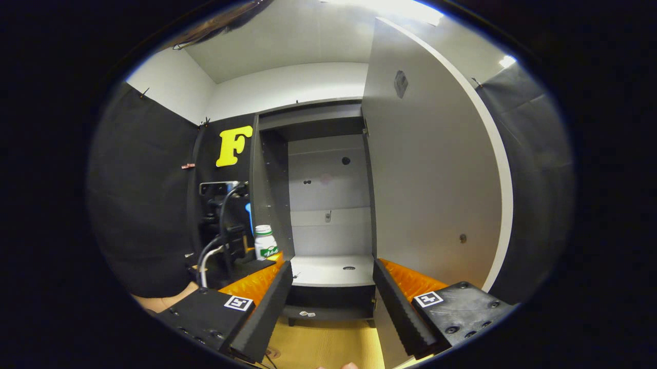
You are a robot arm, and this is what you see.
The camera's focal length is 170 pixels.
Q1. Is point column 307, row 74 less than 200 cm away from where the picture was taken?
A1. yes

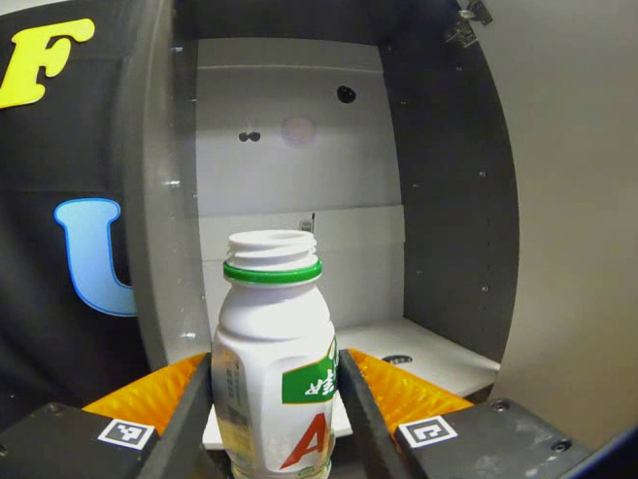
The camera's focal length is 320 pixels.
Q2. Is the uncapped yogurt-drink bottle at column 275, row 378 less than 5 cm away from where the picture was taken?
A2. no

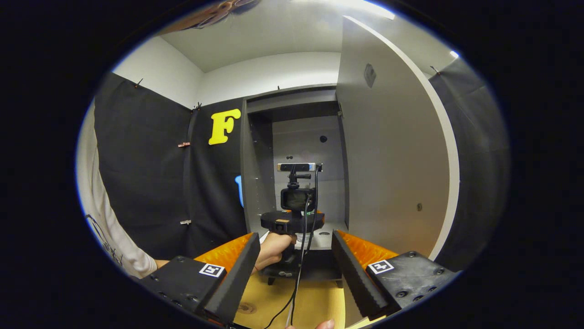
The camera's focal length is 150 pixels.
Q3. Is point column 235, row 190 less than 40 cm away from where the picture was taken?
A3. no

